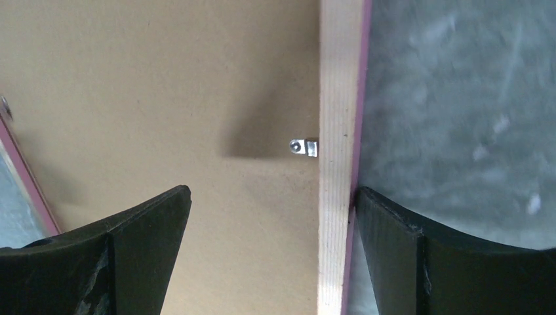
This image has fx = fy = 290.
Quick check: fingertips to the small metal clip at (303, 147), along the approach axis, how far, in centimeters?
2 centimeters
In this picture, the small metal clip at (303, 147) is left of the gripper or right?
right
